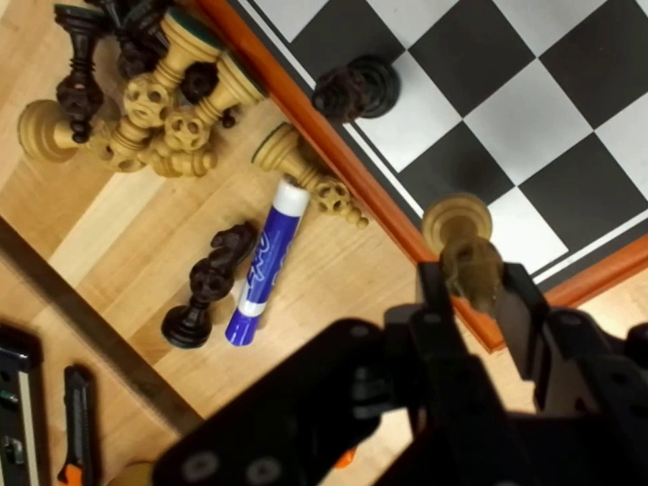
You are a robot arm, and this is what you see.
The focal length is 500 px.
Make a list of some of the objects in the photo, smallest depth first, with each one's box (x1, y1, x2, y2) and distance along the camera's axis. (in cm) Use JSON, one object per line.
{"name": "dark wooden chess piece", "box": [311, 56, 400, 124], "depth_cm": 21.2}
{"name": "dark wooden chess piece", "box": [180, 62, 236, 129], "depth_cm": 25.0}
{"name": "dark wooden chess piece", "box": [88, 0, 159, 80], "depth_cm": 25.4}
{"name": "dark wooden chess piece", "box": [55, 4, 109, 144], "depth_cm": 25.7}
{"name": "blue and white marker", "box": [225, 178, 310, 346], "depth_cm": 26.5}
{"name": "dark wooden chess piece", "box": [161, 223, 257, 349], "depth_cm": 30.9}
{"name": "black utility knife", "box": [57, 365, 99, 486], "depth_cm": 39.5}

